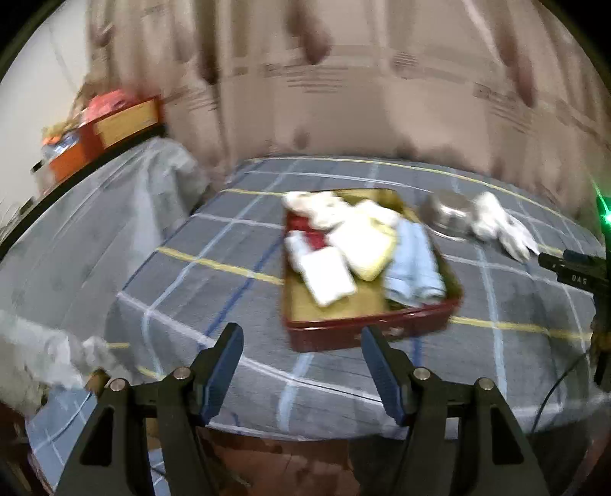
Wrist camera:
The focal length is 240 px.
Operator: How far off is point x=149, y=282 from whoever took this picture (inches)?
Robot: 12.1
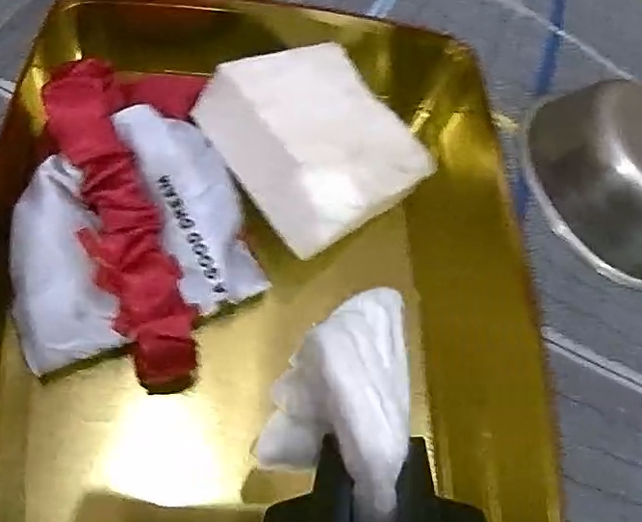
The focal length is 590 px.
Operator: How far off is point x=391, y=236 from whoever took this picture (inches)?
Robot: 9.5
